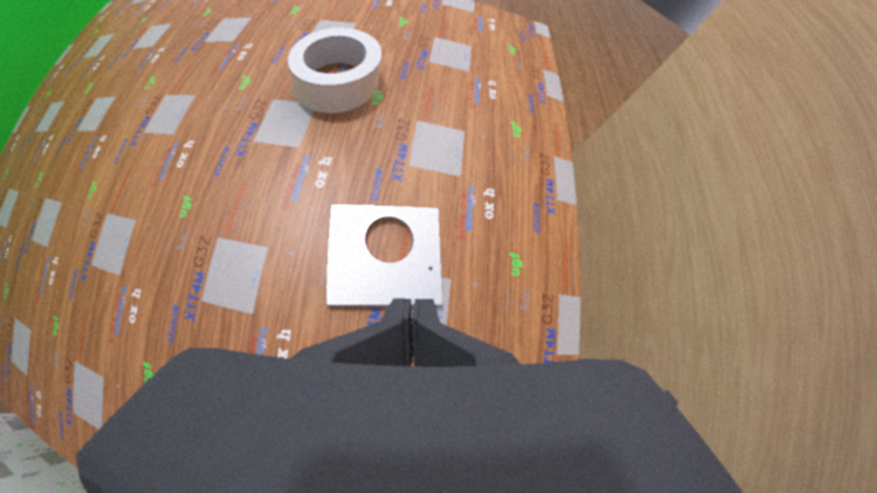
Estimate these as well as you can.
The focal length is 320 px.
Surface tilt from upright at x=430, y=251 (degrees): 90
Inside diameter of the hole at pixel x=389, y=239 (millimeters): 48
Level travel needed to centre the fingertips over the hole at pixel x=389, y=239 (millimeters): 93
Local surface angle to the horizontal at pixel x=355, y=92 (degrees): 90
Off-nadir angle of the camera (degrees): 22
